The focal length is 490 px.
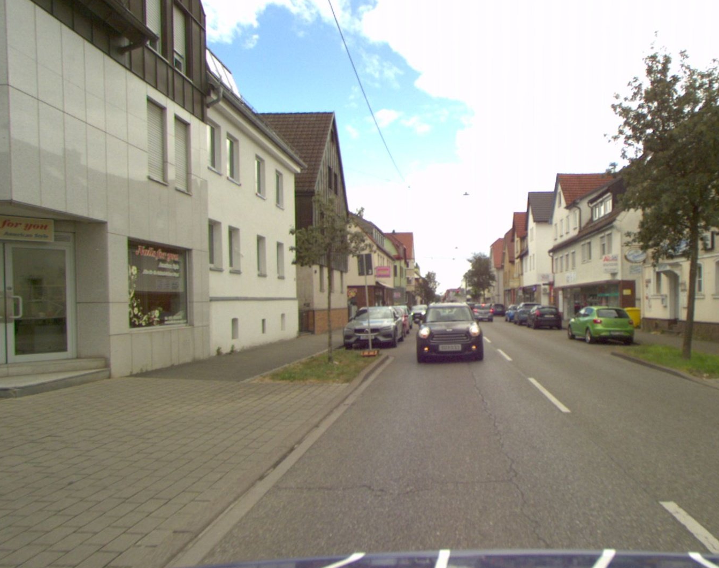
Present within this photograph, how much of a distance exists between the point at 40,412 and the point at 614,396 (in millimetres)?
8980

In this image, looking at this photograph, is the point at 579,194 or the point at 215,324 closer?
the point at 215,324

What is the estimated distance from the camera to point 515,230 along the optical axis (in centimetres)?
6359

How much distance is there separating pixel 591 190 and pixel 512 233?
3522cm

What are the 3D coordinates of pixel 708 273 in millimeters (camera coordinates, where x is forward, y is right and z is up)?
(15547, 12577, 417)

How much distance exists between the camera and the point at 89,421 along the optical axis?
741 cm

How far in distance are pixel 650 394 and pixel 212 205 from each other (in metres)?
11.9

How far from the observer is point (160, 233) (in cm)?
1184

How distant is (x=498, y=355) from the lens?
1421cm

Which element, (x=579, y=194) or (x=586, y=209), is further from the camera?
(x=579, y=194)

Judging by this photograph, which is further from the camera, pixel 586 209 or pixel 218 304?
pixel 586 209

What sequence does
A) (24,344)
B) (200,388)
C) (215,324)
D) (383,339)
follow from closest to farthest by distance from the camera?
(200,388) → (24,344) → (215,324) → (383,339)

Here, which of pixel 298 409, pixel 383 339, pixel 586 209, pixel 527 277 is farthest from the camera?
pixel 527 277

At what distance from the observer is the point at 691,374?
30.3 ft

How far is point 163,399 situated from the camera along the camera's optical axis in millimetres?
8838

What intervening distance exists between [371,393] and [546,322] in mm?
20434

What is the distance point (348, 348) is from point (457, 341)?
6265 millimetres

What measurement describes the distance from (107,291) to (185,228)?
3143mm

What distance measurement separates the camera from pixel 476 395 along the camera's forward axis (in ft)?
27.4

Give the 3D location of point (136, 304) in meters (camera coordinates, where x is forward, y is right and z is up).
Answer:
(11.78, -4.71, -0.49)

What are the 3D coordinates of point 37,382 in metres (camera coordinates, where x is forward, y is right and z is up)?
(9.56, -5.42, -1.74)

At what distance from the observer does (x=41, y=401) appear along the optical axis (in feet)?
28.3

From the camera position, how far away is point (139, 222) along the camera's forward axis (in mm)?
11214
